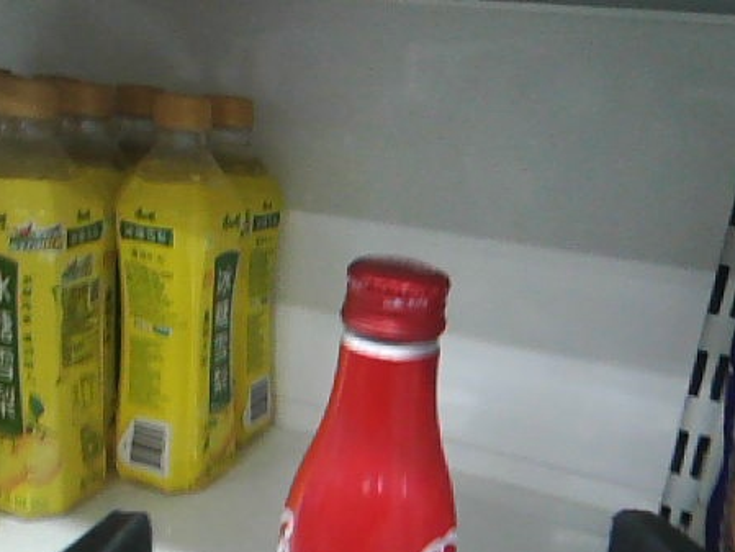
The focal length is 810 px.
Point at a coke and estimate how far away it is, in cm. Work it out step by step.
Location: (367, 547)
Edge pixels: (282, 517), (453, 531)
Size in the image = sqrt((453 - 282)^2 + (531 - 517)^2) = 172 px
Physical size ≈ 4.9 cm
Distance = focal length * physical size / size in the image = 810 * 4.9 / 172 = 23.1 cm
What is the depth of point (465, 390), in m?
0.53
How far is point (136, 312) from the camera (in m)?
0.45
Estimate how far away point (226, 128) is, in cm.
49.7
